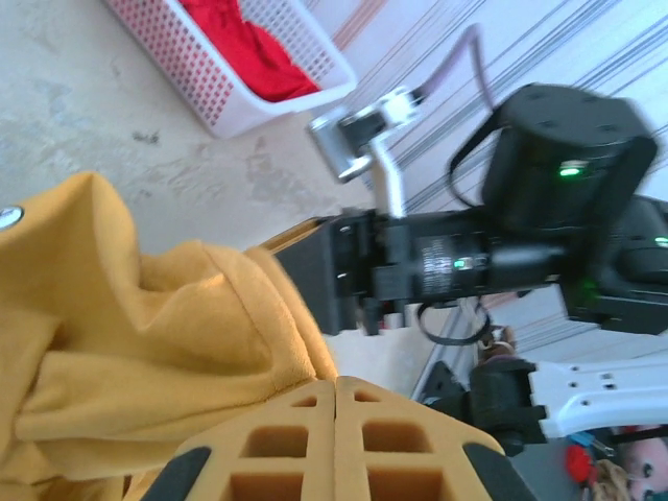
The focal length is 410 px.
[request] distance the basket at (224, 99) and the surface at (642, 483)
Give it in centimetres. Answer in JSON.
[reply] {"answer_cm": 97.4}
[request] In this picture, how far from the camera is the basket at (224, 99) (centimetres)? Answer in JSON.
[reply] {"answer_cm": 44.9}
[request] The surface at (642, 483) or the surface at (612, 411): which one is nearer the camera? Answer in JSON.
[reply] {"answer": "surface at (612, 411)"}
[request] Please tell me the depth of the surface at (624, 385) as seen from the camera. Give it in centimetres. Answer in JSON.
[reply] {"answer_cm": 37.3}
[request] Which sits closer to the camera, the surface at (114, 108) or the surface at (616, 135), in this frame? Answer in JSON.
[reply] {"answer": "surface at (616, 135)"}
